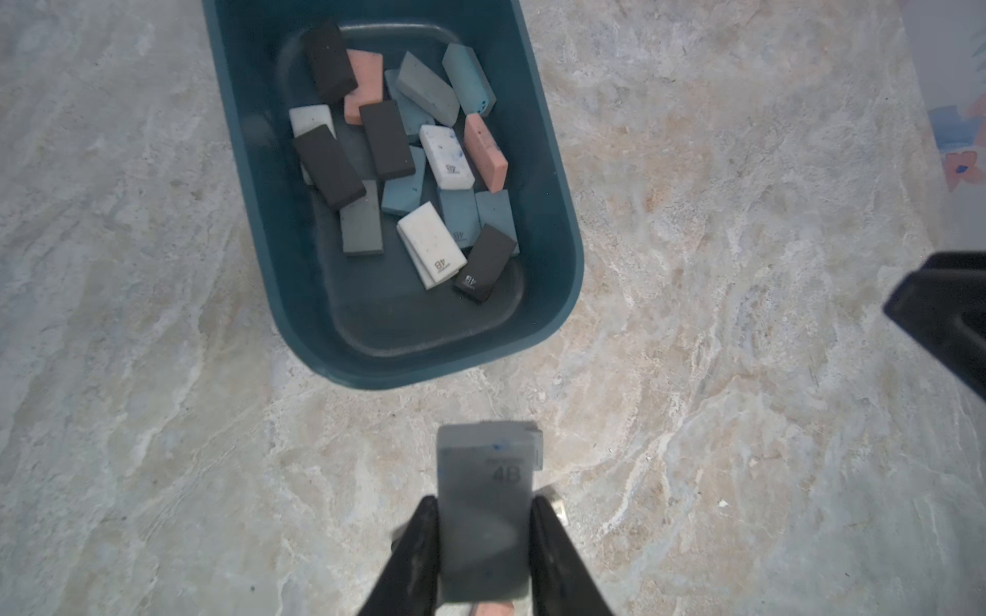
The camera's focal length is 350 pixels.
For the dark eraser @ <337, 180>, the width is 2.4cm.
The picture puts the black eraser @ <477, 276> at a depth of 23.2cm.
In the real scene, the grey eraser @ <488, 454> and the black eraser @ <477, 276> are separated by 15.7cm, point to point.
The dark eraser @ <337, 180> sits 21.1cm from the camera.
